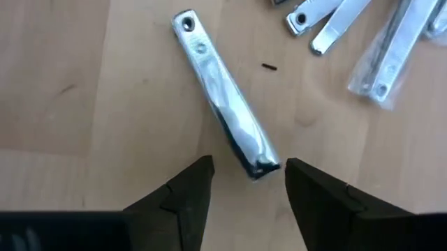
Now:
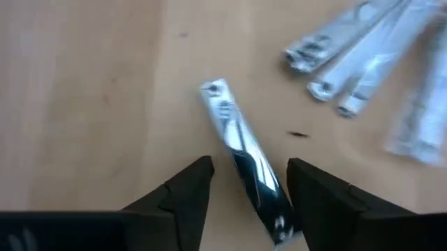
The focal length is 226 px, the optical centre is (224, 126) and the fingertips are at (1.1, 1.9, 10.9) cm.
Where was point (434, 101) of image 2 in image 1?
[395, 45]
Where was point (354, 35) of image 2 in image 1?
out of view
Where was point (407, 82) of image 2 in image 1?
[379, 16]
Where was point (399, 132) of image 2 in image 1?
[363, 73]
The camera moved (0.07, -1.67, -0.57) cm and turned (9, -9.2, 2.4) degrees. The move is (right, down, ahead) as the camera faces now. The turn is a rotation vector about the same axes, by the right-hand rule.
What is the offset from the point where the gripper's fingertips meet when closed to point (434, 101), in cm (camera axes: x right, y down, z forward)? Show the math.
Match in image 1: (395, 45)
Lens distortion: small
With the camera's turn undone = (395, 45) rotated by (-9, 9.2, -2.4) degrees = (446, 66)
Parallax in y = 66 - 101 = -35 px
Pixels from centre = 66 - 126 = -60 px
Depth = (focal length * move down - pixels from centre * move ahead) / parallax = (226 * (-1.67) - (-60) * (-0.57)) / (-35) = (-377.42 - 34.2) / (-35) = -411.62 / (-35) = 11.8 cm
Right of the camera = (x - centre x) * depth / focal length = (434 - 224) * 11.8 / 226 = 11.0 cm
Down from the camera = (y - centre y) * depth / focal length = (101 - 126) * 11.8 / 226 = -1.3 cm
From the fingertips = (right, down, depth) - fingertips = (11.0, -1.3, 11.8) - (1.1, 1.9, 10.9) = (9.9, -3.2, 0.9) cm
Would closing now pinch that exact spot? no
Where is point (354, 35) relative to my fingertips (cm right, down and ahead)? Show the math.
Match in image 1: out of view, so can't triangulate
Estimated depth ≈ 10.9 cm
Right of the camera = (x - centre x) * depth / focal length = (354 - 224) * 10.9 / 226 = 6.3 cm
Down from the camera = (y - centre y) * depth / focal length = (35 - 126) * 10.9 / 226 = -4.4 cm
From the fingertips = (right, down, depth) - fingertips = (6.3, -4.4, 10.9) - (1.1, 1.9, 10.9) = (5.2, -6.3, 0.0) cm
Would closing now pinch that exact spot? no
